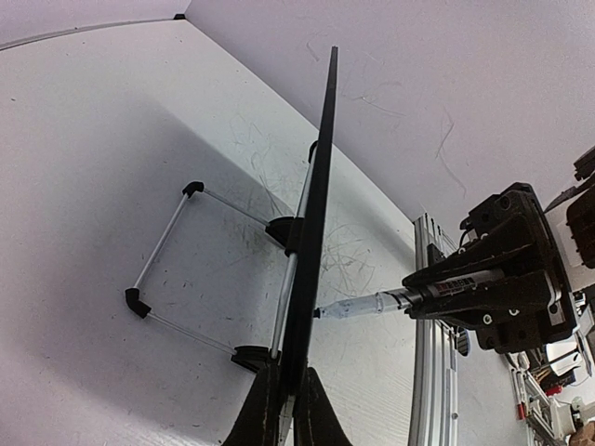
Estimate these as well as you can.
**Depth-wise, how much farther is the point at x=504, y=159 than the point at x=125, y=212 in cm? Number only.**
31.9

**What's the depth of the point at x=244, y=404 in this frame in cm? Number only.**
7.0

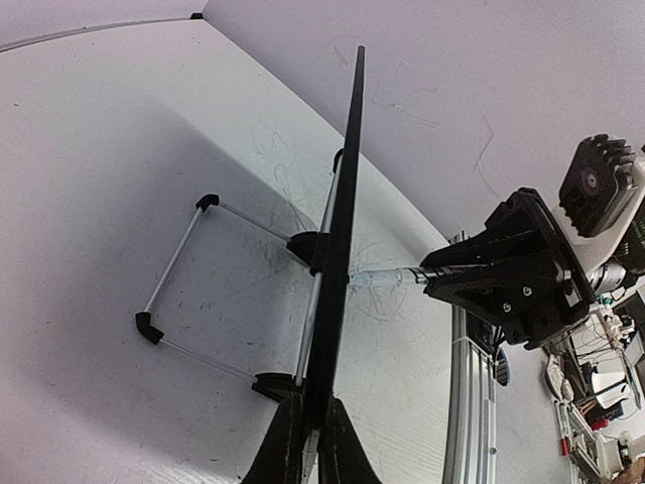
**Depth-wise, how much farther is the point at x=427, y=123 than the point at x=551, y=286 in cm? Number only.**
44.7

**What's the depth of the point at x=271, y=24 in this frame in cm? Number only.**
61.1

